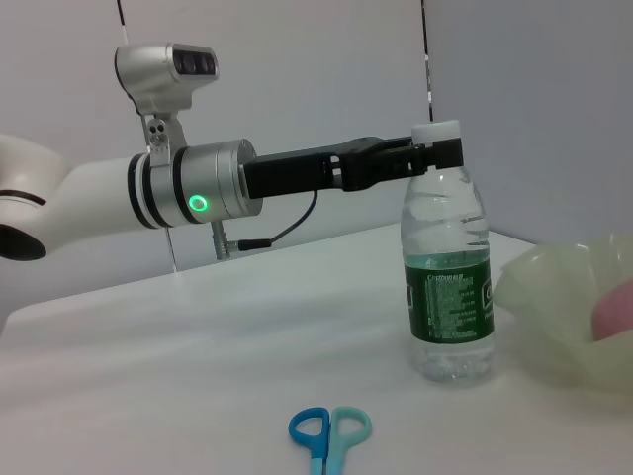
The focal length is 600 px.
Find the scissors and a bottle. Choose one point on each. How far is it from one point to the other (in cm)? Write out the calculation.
Scissors: pixel (328, 447), depth ~ 36.2 cm
Bottle: pixel (442, 227), depth ~ 39.4 cm
Offset in the image plane ~ 15.3 cm
Depth offset = 39.4 - 36.2 = 3.2 cm
Total distance = sqrt(offset in the image plane**2 + depth offset**2) = sqrt(15.3**2 + 3.2**2) = 15.6 cm
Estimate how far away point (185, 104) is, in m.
0.445
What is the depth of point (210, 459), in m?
0.370
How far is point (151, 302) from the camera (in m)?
0.676
